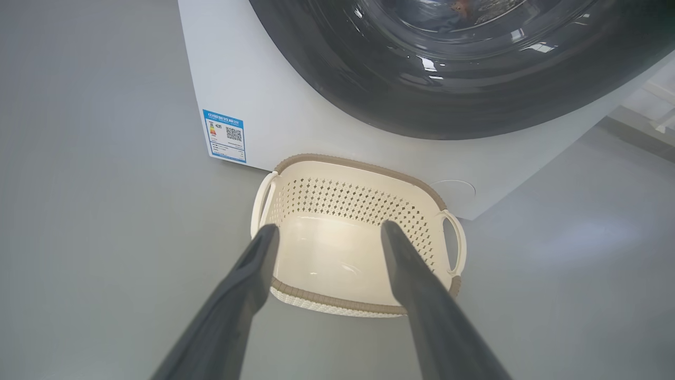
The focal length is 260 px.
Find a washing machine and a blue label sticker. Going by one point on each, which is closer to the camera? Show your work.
Washing machine: pixel (444, 90), depth ≈ 30.2 cm
Blue label sticker: pixel (223, 125), depth ≈ 42.0 cm
Compare the depths: 30.2 < 42.0
Closer to the camera: washing machine
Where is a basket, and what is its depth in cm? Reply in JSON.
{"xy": [329, 197], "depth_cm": 46.0}
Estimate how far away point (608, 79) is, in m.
0.257
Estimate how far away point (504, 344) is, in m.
0.415
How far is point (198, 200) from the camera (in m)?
0.444
